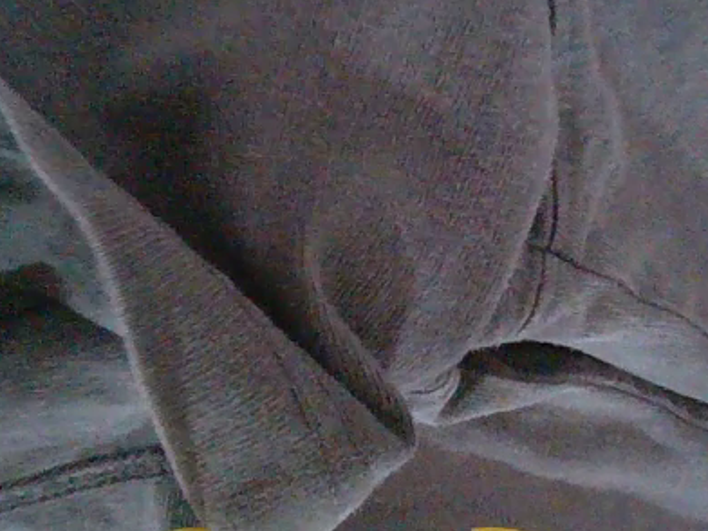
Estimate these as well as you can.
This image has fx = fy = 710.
Measured from the camera, pixel [448, 481] is 15.7 centimeters away.
Pixel [58, 24] lies at roughly 11.0 centimeters from the camera.
Pixel [667, 130] lies at roughly 15.3 centimeters from the camera.
Judging by eye, pixel [170, 31] is 11.2 centimeters from the camera.
Judging by eye, pixel [298, 248] is 10.4 centimeters from the camera.
The distance from the camera to pixel [96, 398] comes out to 11.6 centimeters.
In camera coordinates, pixel [680, 123] has a depth of 15.4 centimeters.
The distance separating pixel [96, 398] and pixel [58, 24] is roughly 6.0 centimeters.
